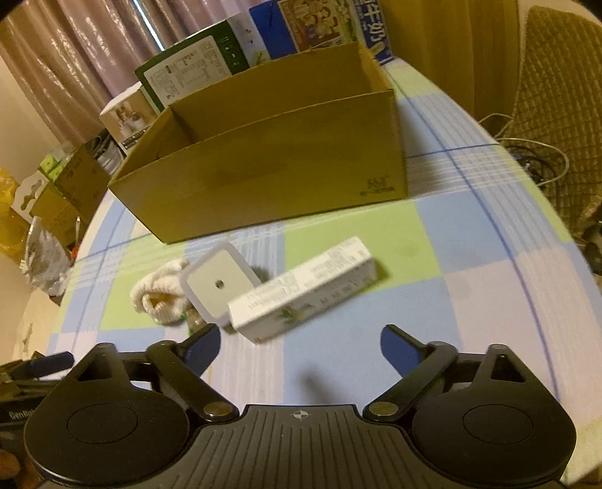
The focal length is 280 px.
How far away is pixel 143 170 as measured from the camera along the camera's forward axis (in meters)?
0.26

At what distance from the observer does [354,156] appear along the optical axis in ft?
0.80

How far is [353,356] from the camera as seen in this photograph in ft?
0.70

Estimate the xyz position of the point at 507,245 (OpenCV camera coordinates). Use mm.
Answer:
(200, -13, 217)

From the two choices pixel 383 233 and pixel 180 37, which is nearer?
pixel 383 233

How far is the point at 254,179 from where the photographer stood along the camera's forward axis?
0.27m

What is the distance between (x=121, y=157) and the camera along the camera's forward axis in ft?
4.27

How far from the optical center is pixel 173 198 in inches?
11.71

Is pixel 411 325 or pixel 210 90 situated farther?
pixel 210 90

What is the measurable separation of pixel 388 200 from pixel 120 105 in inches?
22.03

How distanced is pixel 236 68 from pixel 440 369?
0.52m

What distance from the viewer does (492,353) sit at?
7.3 centimetres

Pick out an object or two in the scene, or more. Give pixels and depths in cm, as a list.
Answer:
- white carton [301,288]: 22.0 cm
- cardboard box [271,166]: 25.8 cm
- square grey night light [216,286]: 25.0 cm

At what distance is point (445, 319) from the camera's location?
0.669 feet

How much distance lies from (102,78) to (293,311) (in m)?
1.70

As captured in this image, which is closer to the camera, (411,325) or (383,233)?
(411,325)

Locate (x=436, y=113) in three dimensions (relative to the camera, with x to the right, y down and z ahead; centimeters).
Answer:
(21.5, -23.1, 36.2)

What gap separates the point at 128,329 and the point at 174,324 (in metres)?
0.09
